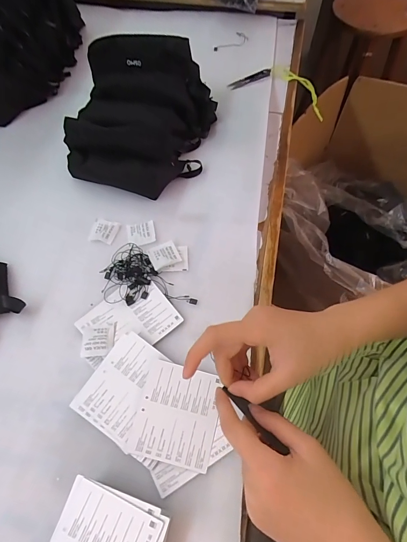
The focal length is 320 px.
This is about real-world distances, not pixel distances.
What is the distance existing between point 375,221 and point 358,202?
9.6 cm

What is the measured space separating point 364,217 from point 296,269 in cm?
52.1

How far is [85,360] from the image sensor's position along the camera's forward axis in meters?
0.399

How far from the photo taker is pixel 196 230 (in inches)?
19.26

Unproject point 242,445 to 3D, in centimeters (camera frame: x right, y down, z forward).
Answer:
(3.0, 13.1, 24.0)

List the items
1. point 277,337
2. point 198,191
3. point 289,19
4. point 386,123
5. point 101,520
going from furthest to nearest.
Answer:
1. point 386,123
2. point 289,19
3. point 198,191
4. point 101,520
5. point 277,337

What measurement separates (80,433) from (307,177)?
2.286ft

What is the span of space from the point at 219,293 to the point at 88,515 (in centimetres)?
27.7

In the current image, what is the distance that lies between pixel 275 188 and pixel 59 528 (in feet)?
1.657

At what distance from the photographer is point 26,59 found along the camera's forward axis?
589 millimetres

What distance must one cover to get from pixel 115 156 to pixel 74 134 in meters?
0.077

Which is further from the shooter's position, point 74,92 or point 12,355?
point 74,92

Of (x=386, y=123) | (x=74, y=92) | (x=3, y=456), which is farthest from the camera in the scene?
(x=386, y=123)

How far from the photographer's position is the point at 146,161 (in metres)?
0.501

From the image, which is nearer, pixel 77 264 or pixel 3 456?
pixel 3 456

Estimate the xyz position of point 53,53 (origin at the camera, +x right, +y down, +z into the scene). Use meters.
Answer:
(-0.306, -0.443, 0.652)

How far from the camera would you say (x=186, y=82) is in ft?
1.734

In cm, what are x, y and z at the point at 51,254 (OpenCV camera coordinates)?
(-22.6, -2.5, 47.7)

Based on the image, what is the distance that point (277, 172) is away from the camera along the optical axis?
53.9cm

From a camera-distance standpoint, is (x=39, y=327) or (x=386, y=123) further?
(x=386, y=123)

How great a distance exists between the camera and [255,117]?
0.599 meters

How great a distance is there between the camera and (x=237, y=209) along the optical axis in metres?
0.511

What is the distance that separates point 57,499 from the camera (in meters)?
0.335
